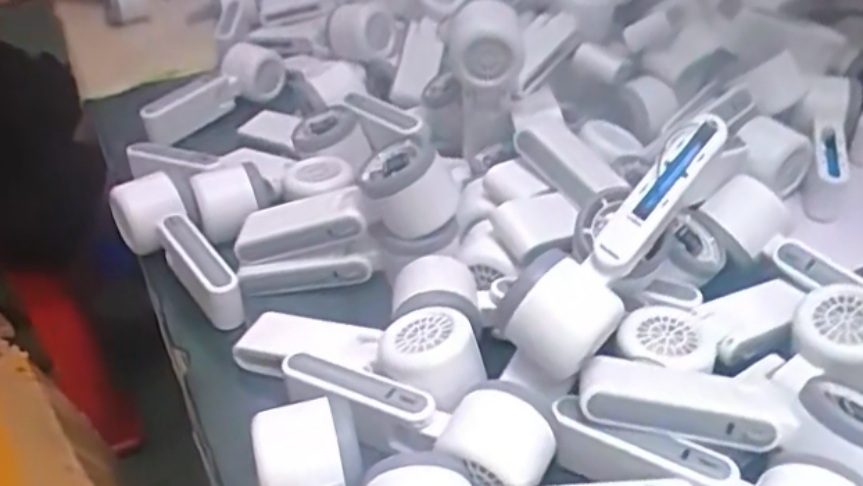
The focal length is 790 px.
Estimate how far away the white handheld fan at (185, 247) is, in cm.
58.7
